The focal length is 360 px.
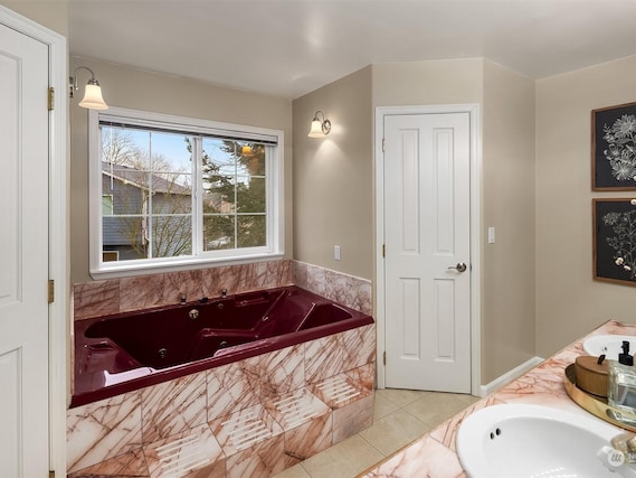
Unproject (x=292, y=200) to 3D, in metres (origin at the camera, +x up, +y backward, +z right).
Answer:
(0.38, -3.68, -0.25)

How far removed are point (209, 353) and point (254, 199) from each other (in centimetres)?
146

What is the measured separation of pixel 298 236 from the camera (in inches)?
142

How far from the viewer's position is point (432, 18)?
2.05 metres

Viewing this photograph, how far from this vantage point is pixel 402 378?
2.79m

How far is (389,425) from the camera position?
2.34m

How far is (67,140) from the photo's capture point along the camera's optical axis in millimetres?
1646

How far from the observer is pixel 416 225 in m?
2.72

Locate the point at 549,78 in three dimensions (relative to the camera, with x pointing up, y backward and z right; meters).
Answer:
(1.30, -2.88, 1.89)

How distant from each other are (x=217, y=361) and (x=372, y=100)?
206 cm

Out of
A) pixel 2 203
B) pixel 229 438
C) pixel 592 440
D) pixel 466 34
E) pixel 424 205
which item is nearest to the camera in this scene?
pixel 592 440

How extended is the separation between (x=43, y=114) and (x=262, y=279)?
2.27 metres

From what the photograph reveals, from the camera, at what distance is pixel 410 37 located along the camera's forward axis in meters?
2.28

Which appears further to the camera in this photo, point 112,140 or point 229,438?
point 112,140

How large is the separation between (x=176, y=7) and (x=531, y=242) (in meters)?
3.05

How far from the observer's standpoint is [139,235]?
119 inches

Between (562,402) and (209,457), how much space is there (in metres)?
1.53

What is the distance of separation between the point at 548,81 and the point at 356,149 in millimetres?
1682

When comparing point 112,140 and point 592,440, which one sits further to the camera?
point 112,140

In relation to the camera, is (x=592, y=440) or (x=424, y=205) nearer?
(x=592, y=440)

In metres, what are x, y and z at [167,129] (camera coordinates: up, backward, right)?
(0.90, -3.03, -1.23)

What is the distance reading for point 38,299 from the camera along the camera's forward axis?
1.51 meters

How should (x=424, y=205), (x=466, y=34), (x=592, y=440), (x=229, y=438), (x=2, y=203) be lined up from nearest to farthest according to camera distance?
(x=592, y=440), (x=2, y=203), (x=229, y=438), (x=466, y=34), (x=424, y=205)
